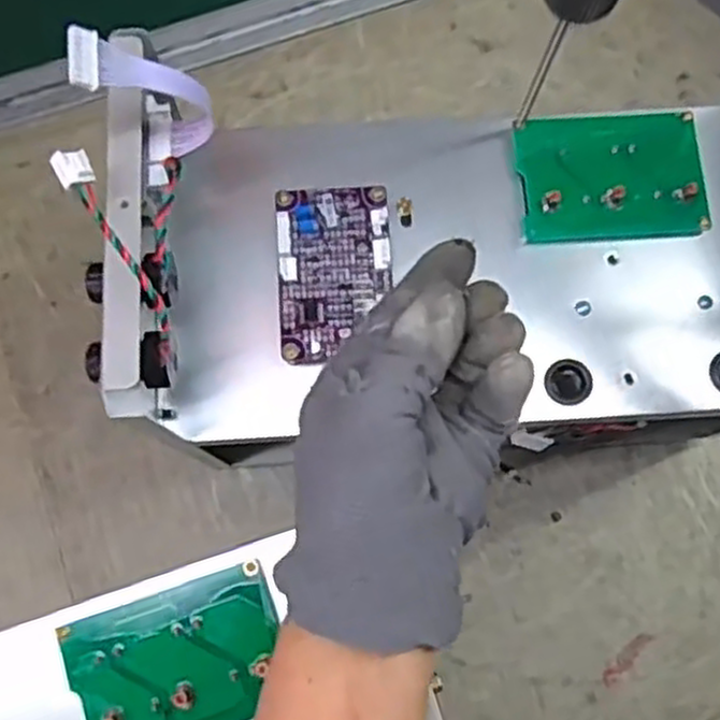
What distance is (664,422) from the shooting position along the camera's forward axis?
1.552 ft

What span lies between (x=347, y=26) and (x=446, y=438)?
0.478 meters

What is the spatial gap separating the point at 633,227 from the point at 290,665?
30.2 centimetres

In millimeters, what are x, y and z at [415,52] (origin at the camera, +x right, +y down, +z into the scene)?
(45, -252, 668)

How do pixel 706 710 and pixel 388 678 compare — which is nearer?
pixel 388 678

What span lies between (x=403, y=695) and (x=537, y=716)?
0.333m

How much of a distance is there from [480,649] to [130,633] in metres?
0.270

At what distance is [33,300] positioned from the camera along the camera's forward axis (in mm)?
636

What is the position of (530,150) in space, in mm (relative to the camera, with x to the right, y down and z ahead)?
(96, -117, 459)

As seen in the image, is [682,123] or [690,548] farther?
[690,548]

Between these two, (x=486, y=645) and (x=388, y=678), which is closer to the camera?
(x=388, y=678)

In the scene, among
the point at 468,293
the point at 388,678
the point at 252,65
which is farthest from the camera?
the point at 252,65

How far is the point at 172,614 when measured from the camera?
0.411 metres

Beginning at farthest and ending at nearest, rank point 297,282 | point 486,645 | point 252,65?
point 252,65 → point 486,645 → point 297,282

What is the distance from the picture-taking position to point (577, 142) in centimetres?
46.2

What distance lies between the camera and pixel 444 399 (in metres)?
0.333

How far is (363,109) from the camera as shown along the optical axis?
668 mm

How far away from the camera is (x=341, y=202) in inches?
17.37

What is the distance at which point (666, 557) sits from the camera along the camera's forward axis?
600 millimetres

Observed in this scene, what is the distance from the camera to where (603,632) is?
1.920 ft

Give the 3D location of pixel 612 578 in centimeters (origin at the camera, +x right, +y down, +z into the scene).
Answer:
(18.1, 15.7, 59.4)

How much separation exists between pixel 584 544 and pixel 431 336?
35.8 cm

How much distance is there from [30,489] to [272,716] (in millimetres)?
385
